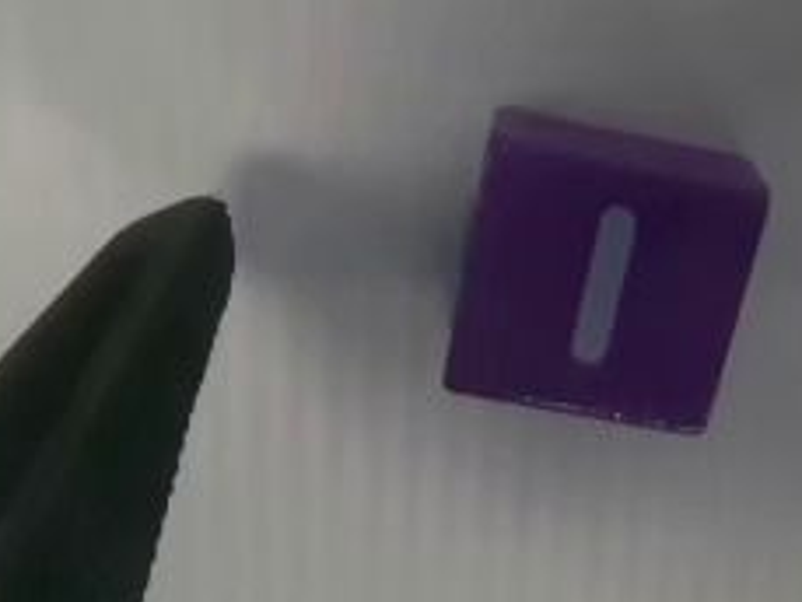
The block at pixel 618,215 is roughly 2.9 centimetres across.
